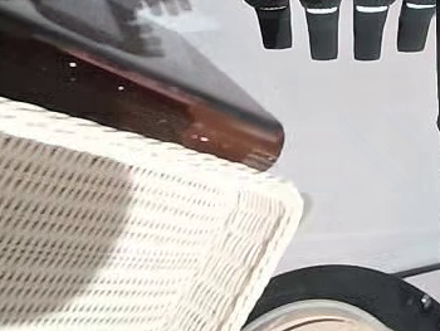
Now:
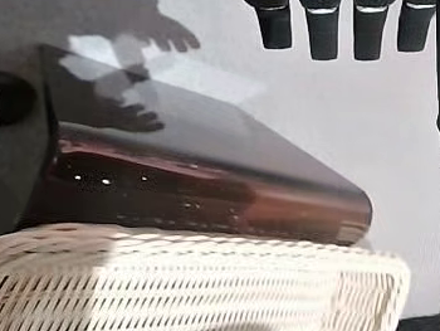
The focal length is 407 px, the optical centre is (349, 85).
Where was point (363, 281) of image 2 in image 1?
[258, 207]
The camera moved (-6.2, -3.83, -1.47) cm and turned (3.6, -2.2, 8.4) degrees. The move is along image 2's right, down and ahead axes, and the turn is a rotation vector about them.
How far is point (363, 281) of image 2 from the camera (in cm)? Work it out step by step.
Same point in image 1: (258, 207)
Lens distortion: small
Corrected for the turn = (258, 207) rotated by (-3.6, 2.2, -8.4) degrees = (293, 246)
Shift in x = 293 − 363 = -70 px
Pixels from centre = 293 − 349 = -56 px
Depth = (focal length × move right − pixels from centre × move ahead) ÷ shift = (407 × (-6.2) − (-56) × (-1.47)) ÷ (-70) = (-2523.4 − 82.32) ÷ (-70) = -2605.72 ÷ (-70) = 37.2 cm
